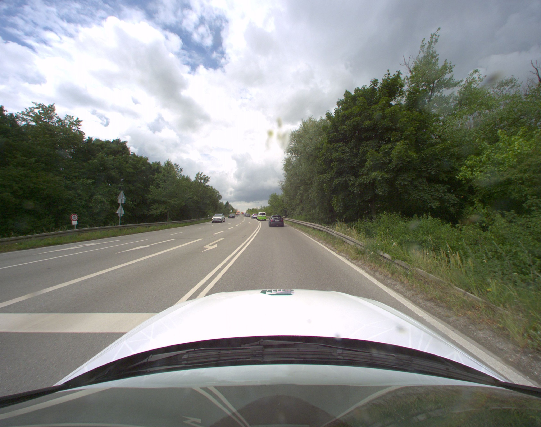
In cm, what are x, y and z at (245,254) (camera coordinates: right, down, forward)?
(-97, 155, 789)

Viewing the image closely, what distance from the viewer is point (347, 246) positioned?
7210mm

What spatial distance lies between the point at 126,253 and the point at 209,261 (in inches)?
176

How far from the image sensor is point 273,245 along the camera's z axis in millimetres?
9832

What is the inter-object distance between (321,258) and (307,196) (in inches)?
634

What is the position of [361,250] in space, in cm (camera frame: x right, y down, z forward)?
(310, 123, 683)

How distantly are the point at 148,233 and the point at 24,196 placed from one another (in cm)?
1233

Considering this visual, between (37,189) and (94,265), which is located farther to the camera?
(37,189)

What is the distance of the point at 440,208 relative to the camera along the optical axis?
13.1 m

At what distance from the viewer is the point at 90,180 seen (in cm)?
2933

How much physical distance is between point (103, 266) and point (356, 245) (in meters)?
8.34

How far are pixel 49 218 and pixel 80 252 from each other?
1877 cm

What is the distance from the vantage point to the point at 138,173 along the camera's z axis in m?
33.9

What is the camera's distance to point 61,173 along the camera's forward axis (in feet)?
81.1

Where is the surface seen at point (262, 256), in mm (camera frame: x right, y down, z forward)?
(-288, 1531, 7268)

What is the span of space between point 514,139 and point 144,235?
2295cm

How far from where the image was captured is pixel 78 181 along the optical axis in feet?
83.0

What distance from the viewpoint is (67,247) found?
1087 cm

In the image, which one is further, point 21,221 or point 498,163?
point 21,221

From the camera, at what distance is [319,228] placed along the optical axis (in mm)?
13949

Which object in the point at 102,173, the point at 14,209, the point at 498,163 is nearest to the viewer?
the point at 498,163

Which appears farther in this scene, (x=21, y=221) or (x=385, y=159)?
(x=21, y=221)

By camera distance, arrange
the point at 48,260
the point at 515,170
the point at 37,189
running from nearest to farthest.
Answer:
the point at 515,170
the point at 48,260
the point at 37,189
